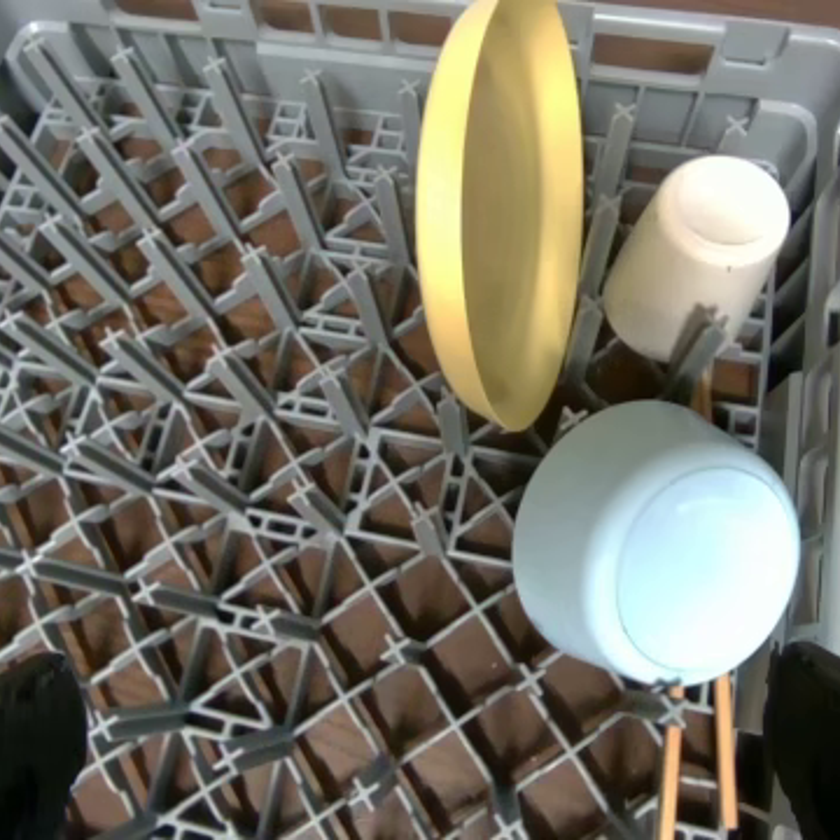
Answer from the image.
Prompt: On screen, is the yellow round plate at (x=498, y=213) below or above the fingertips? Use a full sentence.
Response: In the photo, the yellow round plate at (x=498, y=213) is above the fingertips.

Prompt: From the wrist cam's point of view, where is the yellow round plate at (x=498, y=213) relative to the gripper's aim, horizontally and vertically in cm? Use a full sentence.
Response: In the wrist camera view, aligning the jaws with the yellow round plate takes a move of 3.8 centimetres to the right and 0.5 centimetres up.

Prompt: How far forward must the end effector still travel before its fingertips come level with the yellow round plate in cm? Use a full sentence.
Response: The forward offset of the yellow round plate from the gripper's fingertips along the approach axis is 28.0 centimetres.

